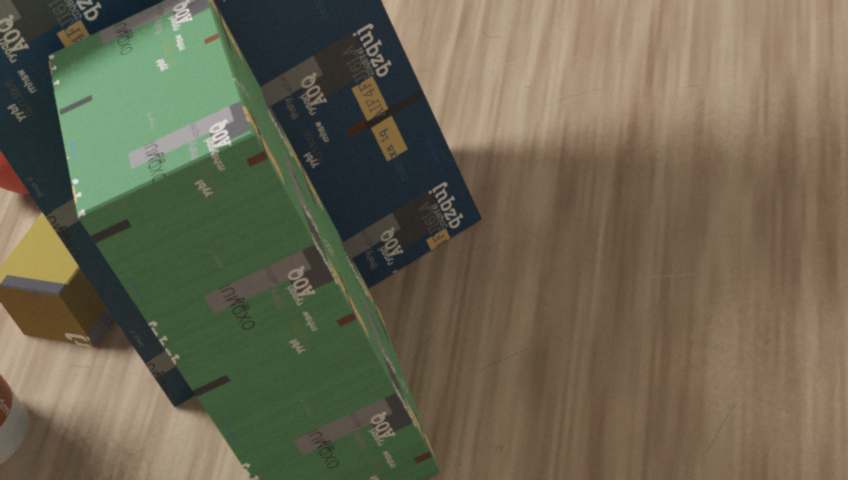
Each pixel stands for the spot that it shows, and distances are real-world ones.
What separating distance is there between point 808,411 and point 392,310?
0.191 metres

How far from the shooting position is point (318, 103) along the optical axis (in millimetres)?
731

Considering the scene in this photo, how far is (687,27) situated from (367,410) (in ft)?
0.881

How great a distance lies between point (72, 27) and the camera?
0.670m

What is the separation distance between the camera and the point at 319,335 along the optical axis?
2.122 ft

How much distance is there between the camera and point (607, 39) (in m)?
0.855

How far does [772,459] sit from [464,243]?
0.188 metres

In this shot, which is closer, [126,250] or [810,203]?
[126,250]

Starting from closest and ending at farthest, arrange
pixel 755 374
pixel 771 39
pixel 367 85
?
pixel 755 374
pixel 367 85
pixel 771 39

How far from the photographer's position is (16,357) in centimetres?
84.2

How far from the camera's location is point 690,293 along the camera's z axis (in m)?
0.724

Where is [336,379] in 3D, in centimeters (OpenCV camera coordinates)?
(-3.1, 5.0, 66.1)

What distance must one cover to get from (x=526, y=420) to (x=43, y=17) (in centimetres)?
23.3

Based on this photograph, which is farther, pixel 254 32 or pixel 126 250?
pixel 254 32

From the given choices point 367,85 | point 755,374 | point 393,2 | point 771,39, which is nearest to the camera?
point 755,374

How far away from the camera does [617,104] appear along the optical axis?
0.820 m

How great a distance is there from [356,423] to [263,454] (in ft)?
0.116

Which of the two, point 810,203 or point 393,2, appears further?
point 393,2

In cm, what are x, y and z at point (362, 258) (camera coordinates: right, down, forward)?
(-2.6, 0.8, 78.1)

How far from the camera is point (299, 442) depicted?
0.675m

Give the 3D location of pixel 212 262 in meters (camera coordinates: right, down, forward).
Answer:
(-0.070, 0.007, 0.616)

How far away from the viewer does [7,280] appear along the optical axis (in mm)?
823

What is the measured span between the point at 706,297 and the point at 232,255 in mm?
202
